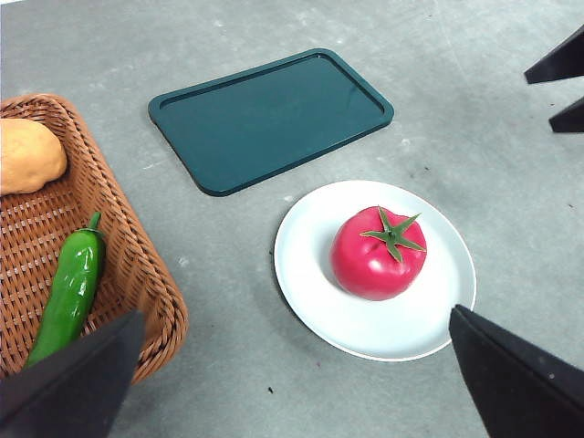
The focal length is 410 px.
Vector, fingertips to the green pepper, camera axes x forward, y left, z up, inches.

(7.3, 6.7, -0.8)

